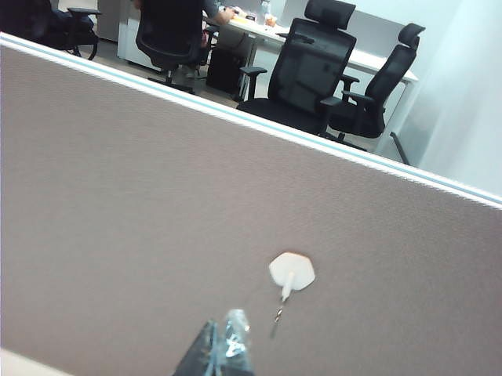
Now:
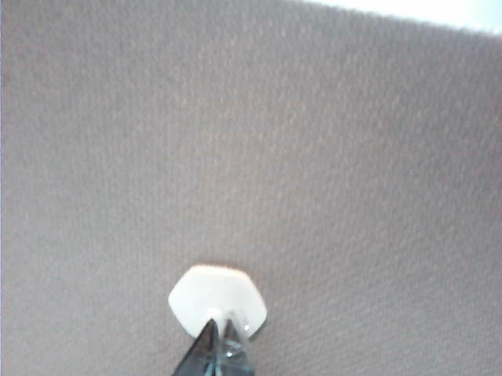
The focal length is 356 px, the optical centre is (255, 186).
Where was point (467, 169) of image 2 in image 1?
[411, 230]
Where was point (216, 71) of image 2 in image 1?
[313, 179]
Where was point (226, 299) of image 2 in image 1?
[297, 269]
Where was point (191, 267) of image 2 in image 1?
[283, 253]
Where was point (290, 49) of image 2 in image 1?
[345, 177]
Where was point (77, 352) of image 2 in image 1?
[213, 285]
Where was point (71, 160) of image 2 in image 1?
[239, 202]
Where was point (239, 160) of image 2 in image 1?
[315, 212]
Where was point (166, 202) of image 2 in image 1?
[278, 224]
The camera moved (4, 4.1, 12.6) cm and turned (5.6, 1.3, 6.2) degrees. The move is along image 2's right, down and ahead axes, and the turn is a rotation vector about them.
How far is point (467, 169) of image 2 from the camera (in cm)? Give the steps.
In image 1: (411, 230)
Lens distortion: small
With the camera's turn undone = (411, 230) rotated by (-5.6, -1.3, -6.2) degrees = (409, 248)
Shift in y = 248 - 169 = 79 px
Pixels from centre = 248 - 186 = 62 px
Depth = (focal length × move down - pixels from centre × move ahead) / shift = (356 × 4.1 - 62 × 12.6) / 79 = (1459.6 - 781.2) / 79 = 678.4 / 79 = 8.6 cm
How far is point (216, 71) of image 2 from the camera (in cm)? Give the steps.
In image 1: (313, 179)
Lens distortion: small
With the camera's turn undone = (313, 179) rotated by (-5.6, -1.3, -6.2) degrees = (306, 208)
Shift in y = 208 - 71 = 137 px
Pixels from centre = 208 - 186 = 22 px
Depth = (focal length × move down - pixels from centre × move ahead) / shift = (356 × 4.1 - 22 × 12.6) / 137 = (1459.6 - 277.2) / 137 = 1182.4 / 137 = 8.6 cm
